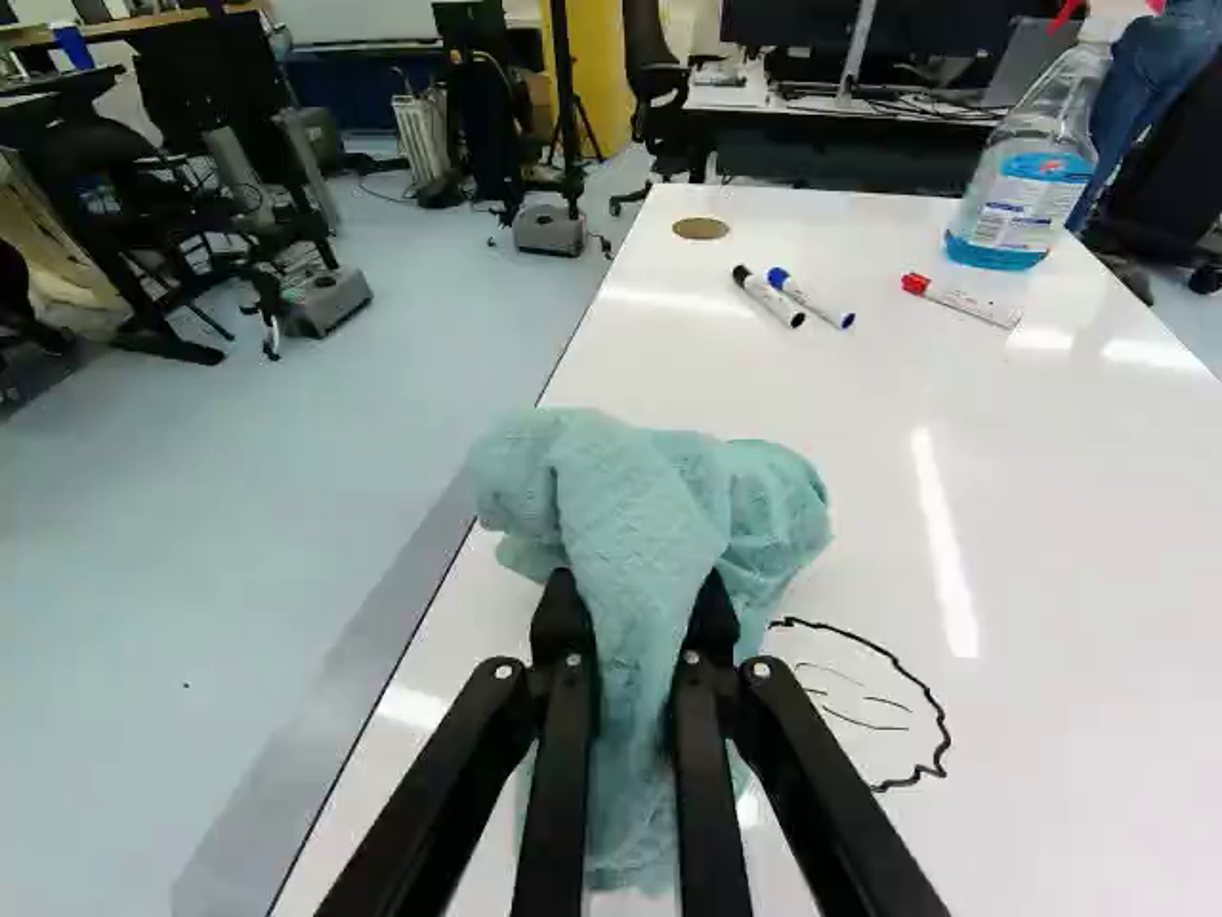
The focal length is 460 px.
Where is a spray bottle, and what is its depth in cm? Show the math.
Location: (1028, 182)
Edge pixels: (993, 132), (1088, 177)
Size in pixels = sqrt((1088 - 993)**2 + (177 - 132)**2) = 105 px
True size ~ 10.7 cm
Distance from the camera = focal length * true size / size in pixels = 460 * 10.7 / 105 = 46.9 cm
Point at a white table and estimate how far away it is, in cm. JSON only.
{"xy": [1070, 556], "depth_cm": 27.7}
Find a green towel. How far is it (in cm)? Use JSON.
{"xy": [650, 518], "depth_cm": 14.5}
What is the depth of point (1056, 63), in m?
0.422
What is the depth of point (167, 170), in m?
1.848
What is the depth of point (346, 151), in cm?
354.8
